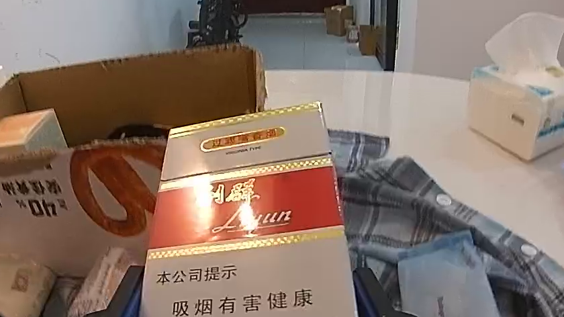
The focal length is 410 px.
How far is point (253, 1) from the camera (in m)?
3.978
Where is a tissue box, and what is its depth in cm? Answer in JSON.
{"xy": [528, 112], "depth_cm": 30.7}
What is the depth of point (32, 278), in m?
0.222
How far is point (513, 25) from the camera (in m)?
0.328
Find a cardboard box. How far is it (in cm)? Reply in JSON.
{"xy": [248, 294], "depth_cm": 9.7}
